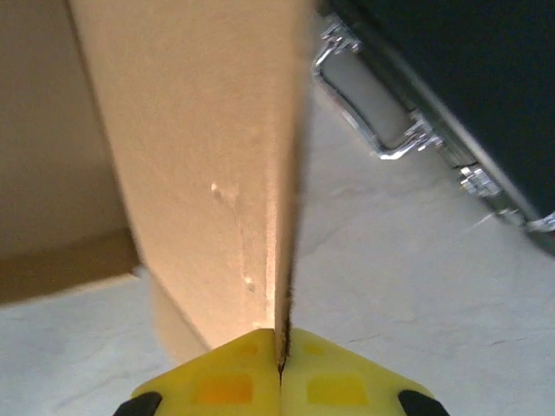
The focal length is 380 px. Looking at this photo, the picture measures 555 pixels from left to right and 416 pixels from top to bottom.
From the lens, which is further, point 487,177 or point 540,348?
point 540,348

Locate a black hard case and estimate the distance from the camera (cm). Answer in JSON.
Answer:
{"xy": [471, 60], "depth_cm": 24.3}

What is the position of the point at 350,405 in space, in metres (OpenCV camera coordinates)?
(0.012, 0.034, 0.065)

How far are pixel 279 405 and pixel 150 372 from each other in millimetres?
308

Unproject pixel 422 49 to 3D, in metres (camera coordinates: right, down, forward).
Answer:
(0.093, -0.102, 0.244)

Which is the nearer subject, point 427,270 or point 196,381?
point 196,381

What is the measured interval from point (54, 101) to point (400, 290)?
280 mm

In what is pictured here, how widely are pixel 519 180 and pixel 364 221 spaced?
11.3 cm

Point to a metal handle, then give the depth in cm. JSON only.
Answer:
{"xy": [364, 109], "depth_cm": 30.8}

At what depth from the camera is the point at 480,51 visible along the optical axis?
0.797 feet

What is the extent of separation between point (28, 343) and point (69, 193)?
0.179 meters

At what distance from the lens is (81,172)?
23.6 centimetres

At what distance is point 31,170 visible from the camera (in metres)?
0.222

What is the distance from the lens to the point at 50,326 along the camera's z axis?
329 mm

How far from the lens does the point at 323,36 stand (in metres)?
0.293

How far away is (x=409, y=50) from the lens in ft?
0.804

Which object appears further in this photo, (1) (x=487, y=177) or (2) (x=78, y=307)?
(2) (x=78, y=307)

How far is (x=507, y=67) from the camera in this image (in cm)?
24.3

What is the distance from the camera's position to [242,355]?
7.8 centimetres
